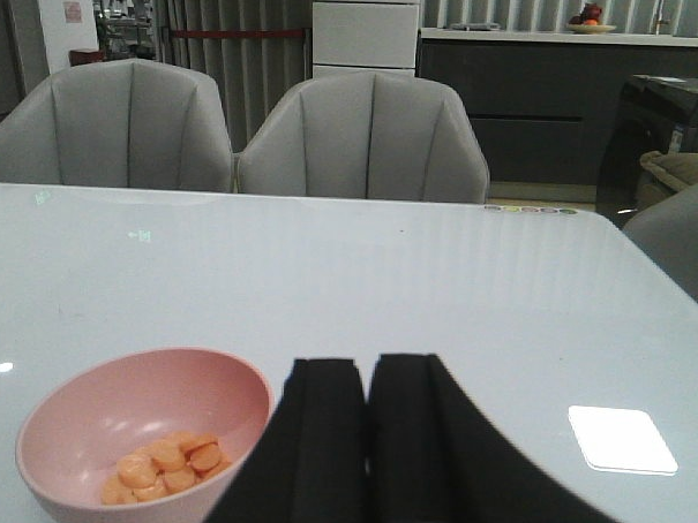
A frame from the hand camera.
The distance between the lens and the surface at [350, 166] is 1158 mm.
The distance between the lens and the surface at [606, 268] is 664 mm.
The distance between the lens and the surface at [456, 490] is 83 mm.
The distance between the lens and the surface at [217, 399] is 380 mm.
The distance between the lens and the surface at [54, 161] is 1152 mm.
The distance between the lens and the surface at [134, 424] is 370 mm.
